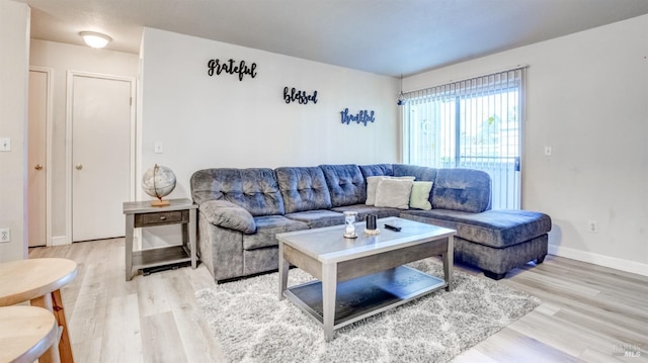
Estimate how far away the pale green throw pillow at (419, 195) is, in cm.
392.8
